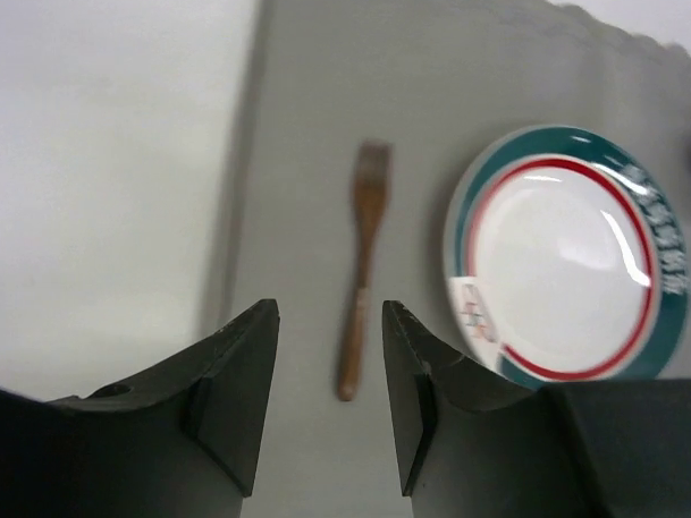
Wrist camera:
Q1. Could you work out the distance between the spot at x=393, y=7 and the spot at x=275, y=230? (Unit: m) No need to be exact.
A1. 0.19 meters

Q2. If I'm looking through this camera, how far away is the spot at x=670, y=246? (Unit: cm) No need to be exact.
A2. 33 centimeters

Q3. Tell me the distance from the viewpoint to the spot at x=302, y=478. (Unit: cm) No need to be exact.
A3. 26 centimeters

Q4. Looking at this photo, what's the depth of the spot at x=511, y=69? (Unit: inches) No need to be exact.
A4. 13 inches

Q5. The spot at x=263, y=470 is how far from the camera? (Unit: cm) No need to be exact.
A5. 25 centimeters

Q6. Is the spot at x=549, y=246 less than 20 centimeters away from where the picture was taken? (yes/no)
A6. no

